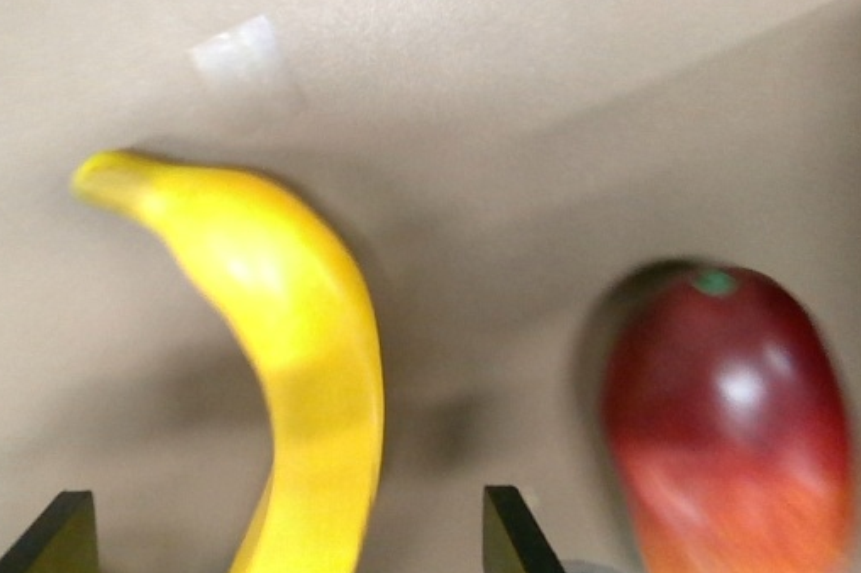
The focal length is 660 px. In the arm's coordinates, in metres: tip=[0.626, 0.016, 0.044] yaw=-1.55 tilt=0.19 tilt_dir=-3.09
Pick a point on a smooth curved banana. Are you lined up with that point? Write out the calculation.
Smooth curved banana: pixel (297, 402)
Spot straight below the gripper: (295, 470)
Error right in the picture ≈ 0.001 m
Error up in the picture ≈ 0.020 m
Picture right, in the arm's axes = (cos(yaw), sin(yaw)) = (cos(-1.55), sin(-1.55)) = (0.021, -1.000)
Picture up, in the arm's axes = (-sin(yaw), cos(yaw)) = (1.000, 0.021)
Move = error right * picture right + error up * picture up = 0.001 * (0.021, -1.000) + 0.020 * (1.000, 0.021) = (0.020, -0.001) m
Target = tip + move = (0.626, 0.016) + (0.020, -0.001) = (0.646, 0.015) m
Length of the move = sqrt(0.020^2 + (-0.001)^2) = 0.02002 m
Lined up (within 0.02 m)? 0.02002 >= 0.02, so no
